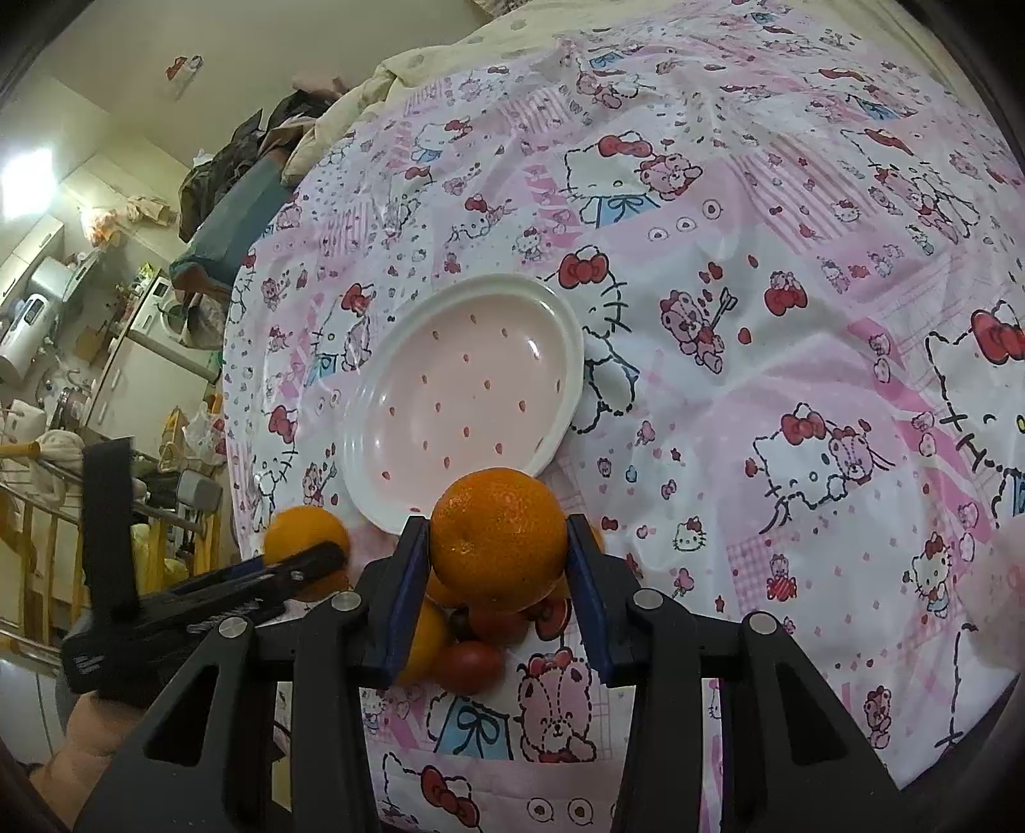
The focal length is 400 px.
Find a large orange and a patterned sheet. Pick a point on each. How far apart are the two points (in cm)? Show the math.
Large orange: pixel (496, 525), depth ≈ 10.3 cm
Patterned sheet: pixel (774, 227), depth ≈ 18.2 cm
Difference in the image plane ≈ 23.4 cm
Depth difference = 18.2 − 10.3 = 7.9 cm
Total distance = √(difference in the image plane² + depth difference²) = √(23.4² + 7.9²) = 24.7 cm
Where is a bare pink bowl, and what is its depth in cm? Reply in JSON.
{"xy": [478, 380], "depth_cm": 28.6}
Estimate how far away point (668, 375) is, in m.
0.205
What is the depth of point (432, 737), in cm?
17.7
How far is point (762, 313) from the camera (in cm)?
18.4
